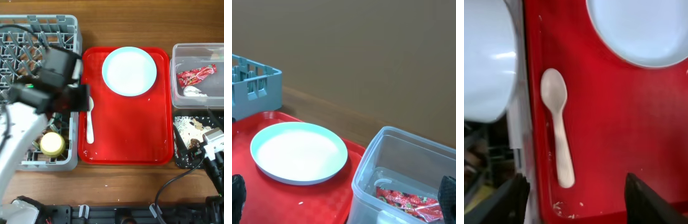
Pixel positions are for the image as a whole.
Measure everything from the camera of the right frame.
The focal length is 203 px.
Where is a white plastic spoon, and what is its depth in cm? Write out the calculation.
Location: (559, 134)
Edges: (551, 68), (562, 186)
Size in pixels = √((562 - 551)² + (186 - 68)²) = 119 px
Actual size ≈ 15.6 cm
Depth = focal length × actual size / size in pixels = 203 × 15.6 / 119 = 26.6 cm
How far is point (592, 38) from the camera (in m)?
0.266
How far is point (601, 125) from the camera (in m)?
0.279
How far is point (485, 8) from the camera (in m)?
0.137
